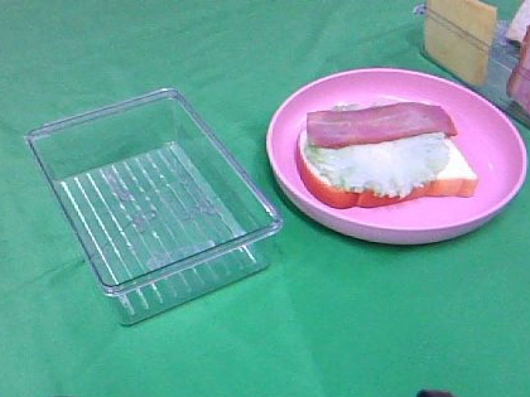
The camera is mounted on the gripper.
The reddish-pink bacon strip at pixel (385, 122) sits 53.1cm from the camera.
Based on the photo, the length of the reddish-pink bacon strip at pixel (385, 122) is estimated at 12.5cm.
